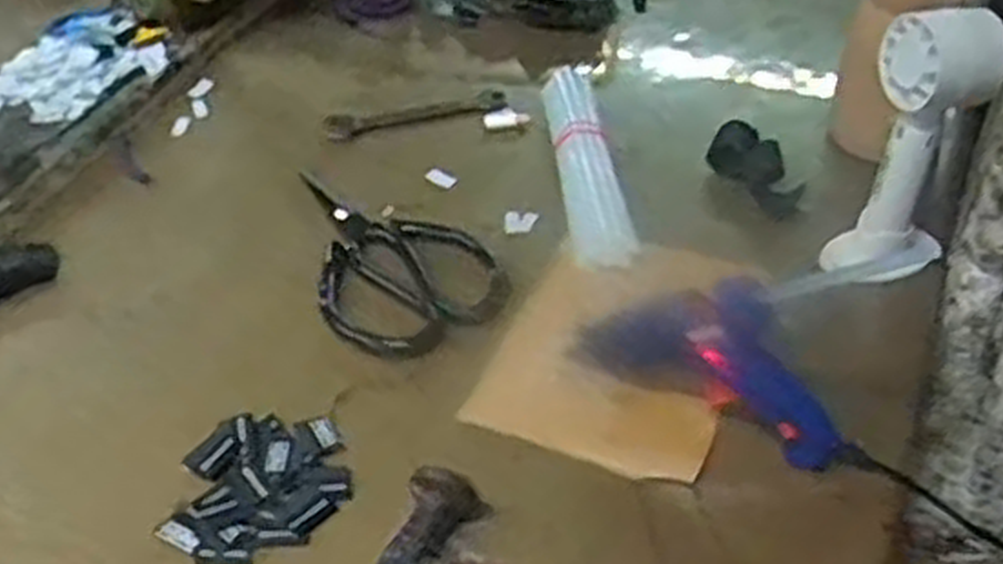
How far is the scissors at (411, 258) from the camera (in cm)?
65.8
